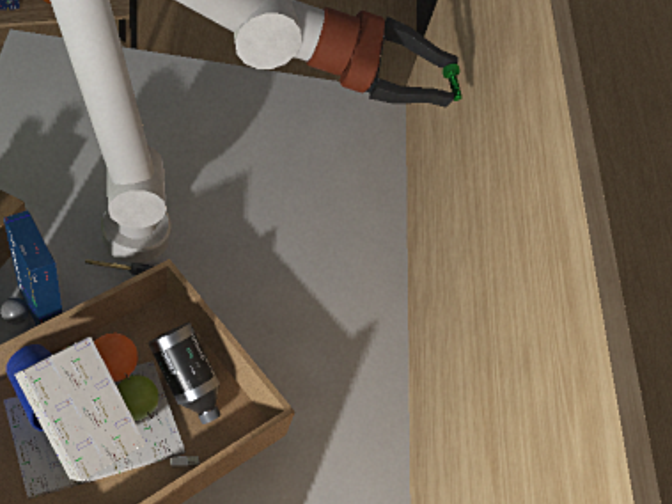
Euclidean the box located at (80, 410)–the spot at (243, 432)	25.8 cm
range offset the spot at (243, 432) behind the box located at (80, 410)	17.6 cm
straight-line distance the spot at (302, 343) to the spot at (275, 346)	4.2 cm
